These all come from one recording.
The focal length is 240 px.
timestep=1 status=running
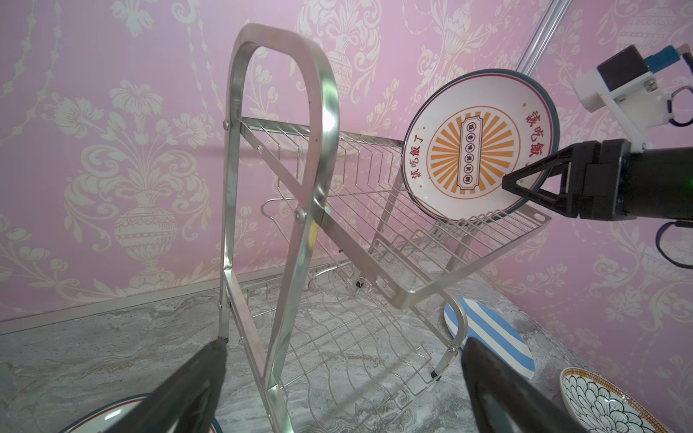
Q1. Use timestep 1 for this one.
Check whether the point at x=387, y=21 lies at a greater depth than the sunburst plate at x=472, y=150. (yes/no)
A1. yes

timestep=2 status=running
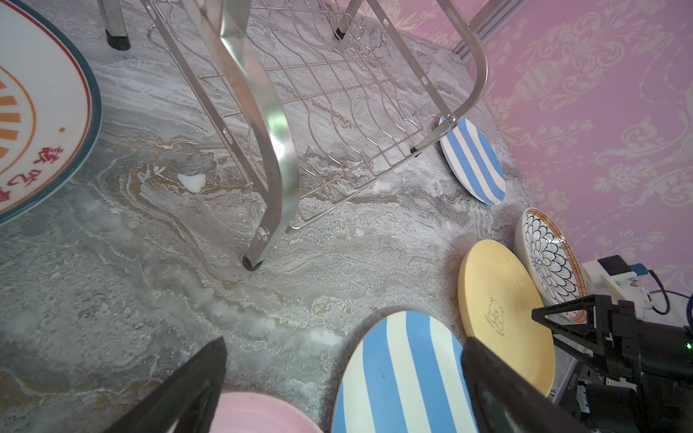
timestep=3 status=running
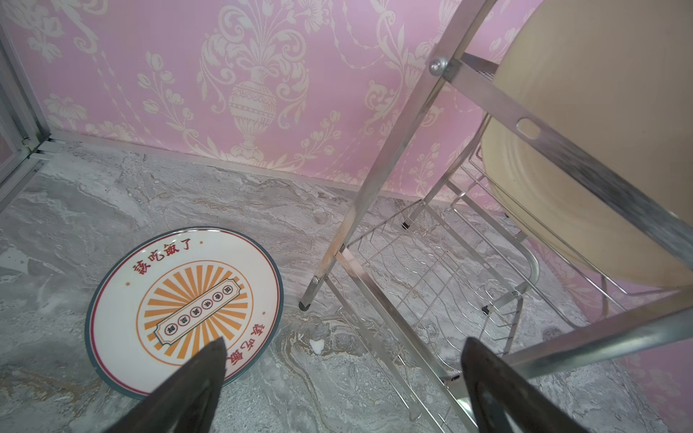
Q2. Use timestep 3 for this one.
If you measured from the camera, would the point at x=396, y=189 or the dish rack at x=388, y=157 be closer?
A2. dish rack at x=388, y=157

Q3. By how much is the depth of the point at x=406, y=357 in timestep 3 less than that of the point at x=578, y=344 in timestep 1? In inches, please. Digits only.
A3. 11.3

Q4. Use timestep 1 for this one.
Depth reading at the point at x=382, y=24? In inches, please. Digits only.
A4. 17.1

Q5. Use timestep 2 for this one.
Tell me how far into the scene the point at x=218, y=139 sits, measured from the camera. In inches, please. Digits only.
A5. 9.6

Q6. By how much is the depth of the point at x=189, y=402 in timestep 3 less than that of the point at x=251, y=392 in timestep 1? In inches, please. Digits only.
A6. 10.9

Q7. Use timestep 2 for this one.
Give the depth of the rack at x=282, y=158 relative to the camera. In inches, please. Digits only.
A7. 4.2

